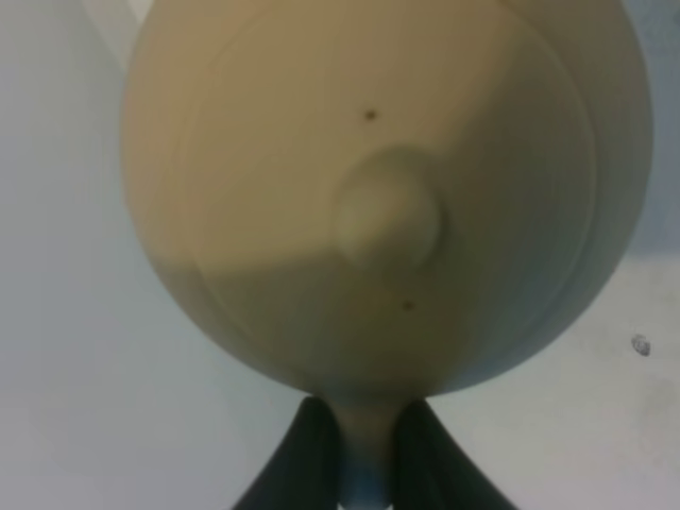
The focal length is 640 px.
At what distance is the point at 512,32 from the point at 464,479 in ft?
0.203

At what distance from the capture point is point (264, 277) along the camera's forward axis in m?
0.101

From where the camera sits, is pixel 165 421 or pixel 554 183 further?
pixel 165 421

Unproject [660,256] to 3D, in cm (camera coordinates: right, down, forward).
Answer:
(8.7, -0.1, 18.0)

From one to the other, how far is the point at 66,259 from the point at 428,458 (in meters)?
0.293

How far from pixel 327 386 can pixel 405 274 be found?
0.081 ft

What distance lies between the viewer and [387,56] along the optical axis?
0.289ft

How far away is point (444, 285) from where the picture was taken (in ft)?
0.331

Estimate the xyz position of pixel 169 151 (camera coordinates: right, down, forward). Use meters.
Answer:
(-0.026, -0.016, 0.097)

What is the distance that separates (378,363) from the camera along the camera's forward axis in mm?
106

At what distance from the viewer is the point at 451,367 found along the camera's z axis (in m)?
0.109

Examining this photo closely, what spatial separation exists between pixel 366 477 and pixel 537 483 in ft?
0.790

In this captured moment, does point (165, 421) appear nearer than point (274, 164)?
No

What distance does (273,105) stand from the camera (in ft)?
0.298

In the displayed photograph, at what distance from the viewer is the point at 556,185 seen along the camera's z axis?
3.85 inches

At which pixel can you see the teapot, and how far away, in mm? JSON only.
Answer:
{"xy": [372, 191], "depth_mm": 94}

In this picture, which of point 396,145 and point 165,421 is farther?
point 165,421

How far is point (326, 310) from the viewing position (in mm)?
102
